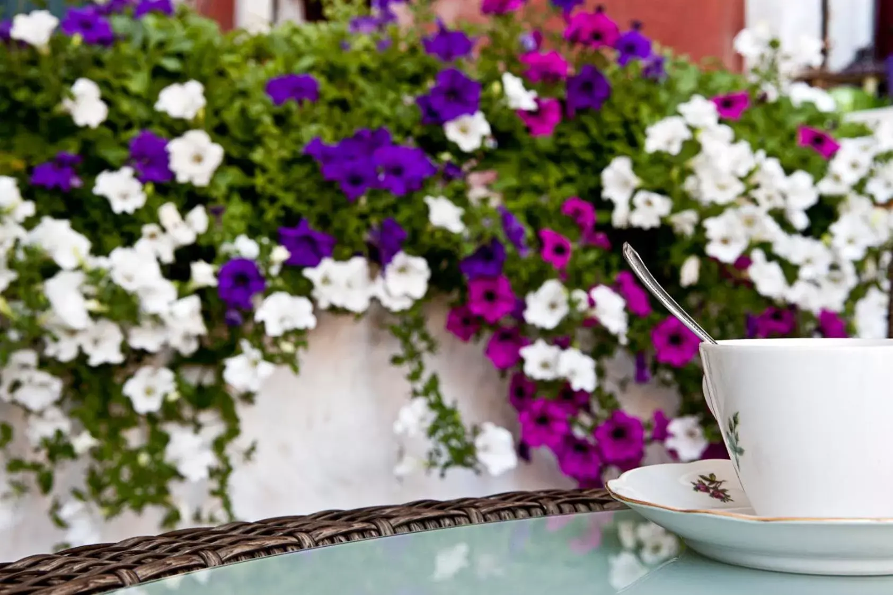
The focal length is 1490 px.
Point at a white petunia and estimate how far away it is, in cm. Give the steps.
Location: (60, 242)
Endpoints: (35, 226), (86, 257)
Apparent size = √((86 - 35)² + (257 - 226)²) = 60 px
Actual size ≈ 6.1 cm
Depth = focal length · actual size / apparent size = 1490 · 6.1 / 60 = 151.5 cm
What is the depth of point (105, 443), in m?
1.556
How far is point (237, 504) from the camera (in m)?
1.620
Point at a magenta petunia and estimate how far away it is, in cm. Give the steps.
Location: (620, 438)
Endpoints: (620, 410), (621, 463)
Apparent size = √((621 - 620)² + (463 - 410)²) = 53 px
Actual size ≈ 5.9 cm
Depth = focal length · actual size / apparent size = 1490 · 5.9 / 53 = 165.9 cm
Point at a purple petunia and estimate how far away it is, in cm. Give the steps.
Location: (450, 97)
Endpoints: (422, 113), (478, 82)
Apparent size = √((478 - 422)² + (113 - 82)²) = 64 px
Actual size ≈ 6.7 cm
Depth = focal length · actual size / apparent size = 1490 · 6.7 / 64 = 156.0 cm
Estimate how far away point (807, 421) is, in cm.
86.0
